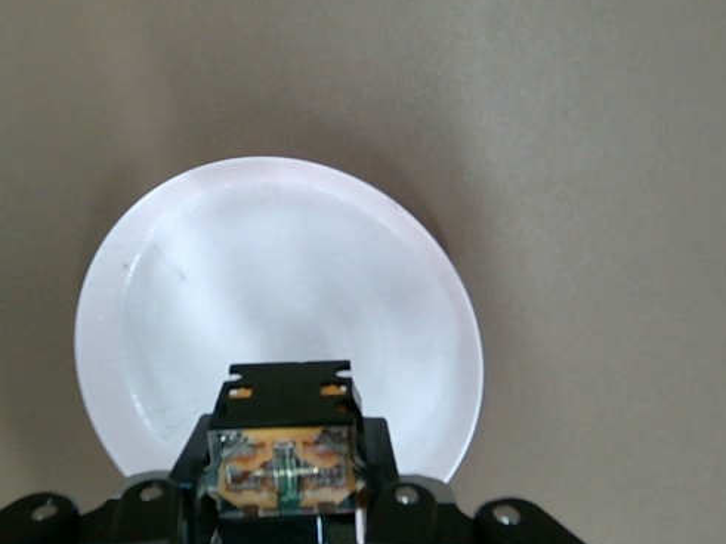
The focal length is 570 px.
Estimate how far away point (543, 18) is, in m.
0.227
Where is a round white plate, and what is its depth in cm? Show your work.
Pixel: (253, 259)
Opposite edges: (77, 313), (475, 320)
Apparent size = sqrt((475 - 77)^2 + (320 - 313)^2) = 398 px
True size ≈ 18.1 cm
Distance from the camera = focal length * true size / apparent size = 570 * 18.1 / 398 = 25.9 cm
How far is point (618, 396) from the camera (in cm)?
24.6
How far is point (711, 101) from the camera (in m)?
0.222
